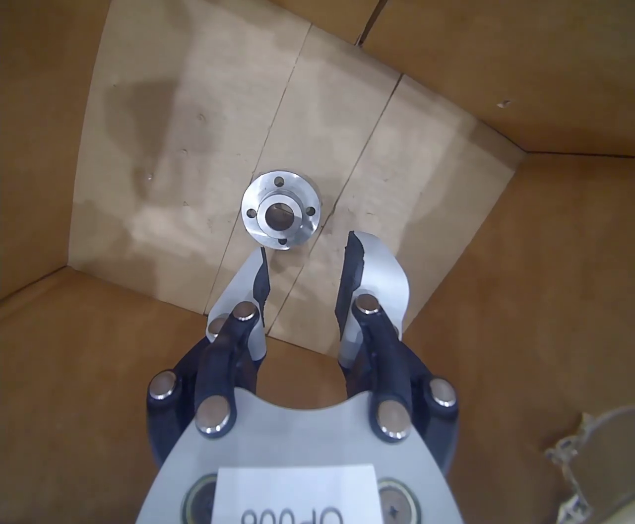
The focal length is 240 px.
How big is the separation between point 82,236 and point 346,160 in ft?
0.665

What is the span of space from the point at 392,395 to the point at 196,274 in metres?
0.170

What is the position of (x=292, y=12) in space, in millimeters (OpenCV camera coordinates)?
(-10, -138, 131)

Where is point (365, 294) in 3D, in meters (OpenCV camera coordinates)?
(0.021, 0.017, 0.091)

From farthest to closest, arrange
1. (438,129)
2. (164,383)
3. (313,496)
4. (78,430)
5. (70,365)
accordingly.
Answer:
(438,129), (70,365), (78,430), (164,383), (313,496)

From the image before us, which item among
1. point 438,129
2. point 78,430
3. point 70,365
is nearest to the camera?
point 78,430

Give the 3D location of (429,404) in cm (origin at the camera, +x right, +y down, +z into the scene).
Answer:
(3.3, 4.3, 6.3)

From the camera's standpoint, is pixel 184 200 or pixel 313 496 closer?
pixel 313 496

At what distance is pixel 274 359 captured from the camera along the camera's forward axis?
0.197 meters

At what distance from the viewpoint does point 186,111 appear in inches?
5.81

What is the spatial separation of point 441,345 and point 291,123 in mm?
191

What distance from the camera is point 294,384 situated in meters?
0.185

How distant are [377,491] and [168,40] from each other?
0.709 feet

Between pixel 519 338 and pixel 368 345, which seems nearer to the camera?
pixel 368 345

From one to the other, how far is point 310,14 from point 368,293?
15.3 centimetres

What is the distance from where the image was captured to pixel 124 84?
0.456 ft

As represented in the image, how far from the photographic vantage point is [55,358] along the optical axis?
4.68 inches

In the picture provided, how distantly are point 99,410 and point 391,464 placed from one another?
0.467 ft

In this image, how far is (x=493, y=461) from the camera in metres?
0.110

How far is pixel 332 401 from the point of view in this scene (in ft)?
0.612

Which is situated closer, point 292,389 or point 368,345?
point 368,345

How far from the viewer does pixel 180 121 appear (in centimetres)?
14.9

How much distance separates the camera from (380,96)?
5.89 inches
